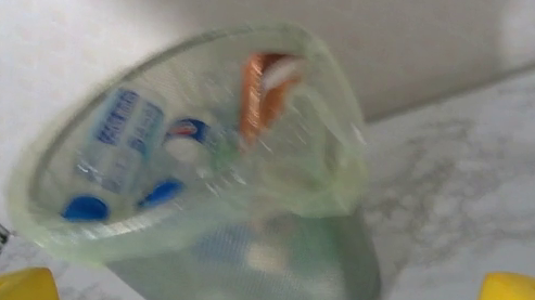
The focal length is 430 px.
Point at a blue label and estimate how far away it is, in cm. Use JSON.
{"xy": [185, 128], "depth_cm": 41.5}
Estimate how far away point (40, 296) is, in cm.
8.8
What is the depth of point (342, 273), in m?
0.38
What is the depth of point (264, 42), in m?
0.40
